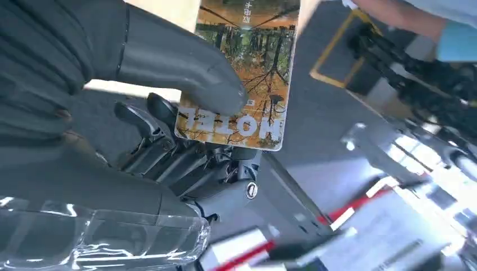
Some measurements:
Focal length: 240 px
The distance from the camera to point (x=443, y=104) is 154 cm.
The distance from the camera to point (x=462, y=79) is 151 cm.
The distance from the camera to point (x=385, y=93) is 274 cm.
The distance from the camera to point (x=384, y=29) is 195 cm.
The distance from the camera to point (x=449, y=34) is 68 cm.
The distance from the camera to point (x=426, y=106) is 163 cm.
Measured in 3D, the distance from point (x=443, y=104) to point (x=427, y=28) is 110 cm.
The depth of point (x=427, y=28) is 73 cm.
